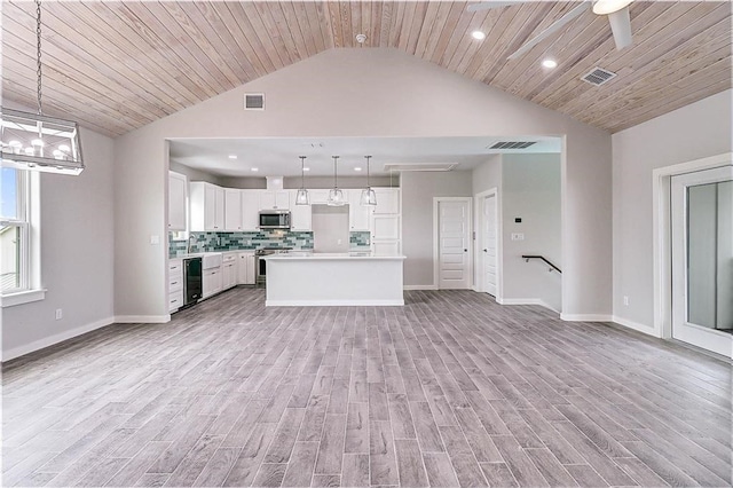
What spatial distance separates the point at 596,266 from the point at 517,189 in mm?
2013

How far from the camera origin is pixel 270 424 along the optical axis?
7.98 feet

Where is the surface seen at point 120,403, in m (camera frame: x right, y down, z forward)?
(-1.83, 1.19, 2.75)

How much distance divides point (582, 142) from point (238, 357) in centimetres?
523

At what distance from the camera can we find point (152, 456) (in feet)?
6.84

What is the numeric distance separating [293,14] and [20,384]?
14.2ft

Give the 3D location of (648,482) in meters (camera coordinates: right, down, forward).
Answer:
(1.41, 1.19, 1.85)

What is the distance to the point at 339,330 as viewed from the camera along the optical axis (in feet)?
15.8

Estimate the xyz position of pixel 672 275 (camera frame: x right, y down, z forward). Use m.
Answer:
(3.64, 0.37, 4.39)

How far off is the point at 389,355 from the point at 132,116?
4437 millimetres

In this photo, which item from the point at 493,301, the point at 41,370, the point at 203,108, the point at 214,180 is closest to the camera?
the point at 41,370

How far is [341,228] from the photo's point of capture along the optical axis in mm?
9477

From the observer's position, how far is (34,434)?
2.32 metres

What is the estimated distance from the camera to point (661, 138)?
4348mm

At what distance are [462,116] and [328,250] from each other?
17.6ft

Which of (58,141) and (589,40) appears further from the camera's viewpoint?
(589,40)

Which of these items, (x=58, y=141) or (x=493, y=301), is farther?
(x=493, y=301)

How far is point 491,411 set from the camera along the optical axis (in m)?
2.59

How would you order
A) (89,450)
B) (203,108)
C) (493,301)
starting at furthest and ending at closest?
(493,301)
(203,108)
(89,450)

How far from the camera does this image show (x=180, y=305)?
20.1 feet

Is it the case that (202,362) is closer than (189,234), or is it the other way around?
(202,362)

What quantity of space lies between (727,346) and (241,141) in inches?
247

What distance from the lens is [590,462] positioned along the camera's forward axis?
2018 millimetres
